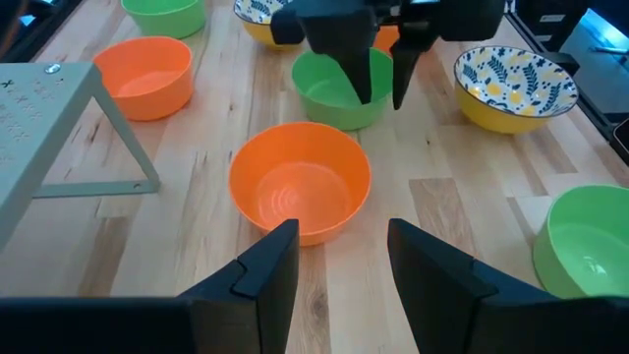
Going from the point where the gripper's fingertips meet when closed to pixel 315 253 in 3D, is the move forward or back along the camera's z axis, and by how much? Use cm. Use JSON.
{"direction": "forward", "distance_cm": 16.2}

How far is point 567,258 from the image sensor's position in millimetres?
264

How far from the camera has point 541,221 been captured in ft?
0.943

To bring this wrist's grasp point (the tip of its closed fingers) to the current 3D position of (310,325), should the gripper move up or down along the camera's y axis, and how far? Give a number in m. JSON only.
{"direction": "down", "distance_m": 0.090}

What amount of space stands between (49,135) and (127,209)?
140 mm

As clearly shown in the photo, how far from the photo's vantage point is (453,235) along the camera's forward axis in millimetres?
280

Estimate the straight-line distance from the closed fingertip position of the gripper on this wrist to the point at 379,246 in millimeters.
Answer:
176

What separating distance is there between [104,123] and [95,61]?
0.073 m

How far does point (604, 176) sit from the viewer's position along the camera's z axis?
317 millimetres

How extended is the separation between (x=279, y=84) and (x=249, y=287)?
380 mm

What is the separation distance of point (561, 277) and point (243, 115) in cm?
33.4

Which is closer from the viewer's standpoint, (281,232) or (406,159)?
(281,232)

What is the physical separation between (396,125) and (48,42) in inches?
20.91

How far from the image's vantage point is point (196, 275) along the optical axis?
0.854 feet

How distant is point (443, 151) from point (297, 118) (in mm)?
167

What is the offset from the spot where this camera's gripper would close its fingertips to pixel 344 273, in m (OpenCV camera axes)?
(0.013, 0.058, 0.151)

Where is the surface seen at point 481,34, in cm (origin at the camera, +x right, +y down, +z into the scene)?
(11.1, -9.8, 21.3)

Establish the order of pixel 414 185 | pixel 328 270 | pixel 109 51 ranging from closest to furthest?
pixel 328 270 < pixel 414 185 < pixel 109 51

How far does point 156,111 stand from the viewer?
358mm

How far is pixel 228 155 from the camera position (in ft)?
1.109

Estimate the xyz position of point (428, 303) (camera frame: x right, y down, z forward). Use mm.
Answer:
(27, 30, 77)

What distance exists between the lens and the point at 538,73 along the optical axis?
351 mm

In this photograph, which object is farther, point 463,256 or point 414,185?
point 414,185

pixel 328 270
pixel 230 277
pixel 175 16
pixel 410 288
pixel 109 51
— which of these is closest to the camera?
pixel 230 277

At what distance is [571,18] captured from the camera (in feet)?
2.086

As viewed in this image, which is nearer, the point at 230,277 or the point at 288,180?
the point at 230,277

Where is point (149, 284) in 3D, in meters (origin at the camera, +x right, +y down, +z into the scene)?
(-0.135, 0.085, 0.256)
